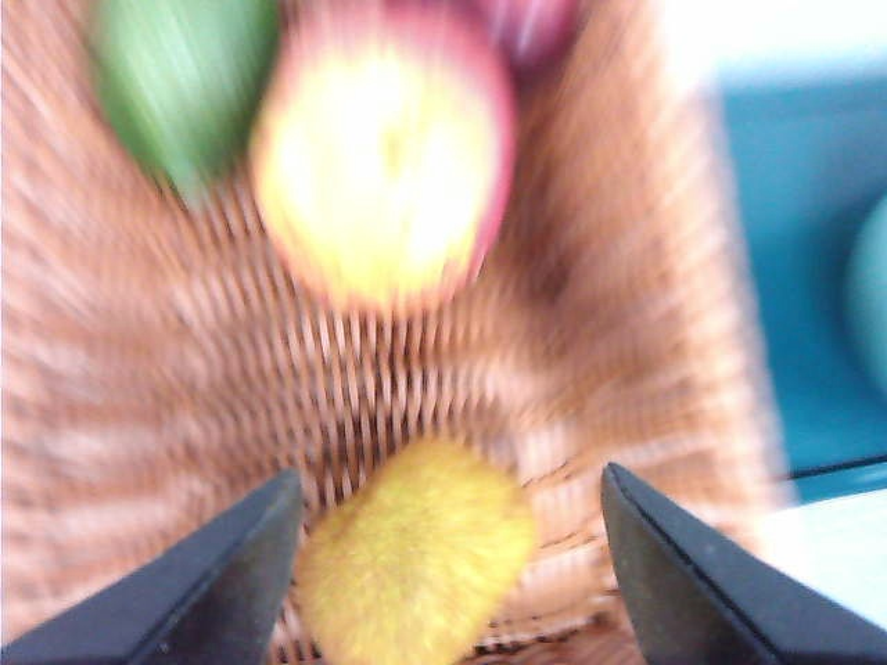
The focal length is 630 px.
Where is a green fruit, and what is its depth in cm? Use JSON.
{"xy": [182, 76], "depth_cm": 17.8}
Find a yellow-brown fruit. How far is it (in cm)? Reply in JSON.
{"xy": [417, 556], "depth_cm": 16.1}
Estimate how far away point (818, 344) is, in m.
0.244
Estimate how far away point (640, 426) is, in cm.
19.6
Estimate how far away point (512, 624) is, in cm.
21.1
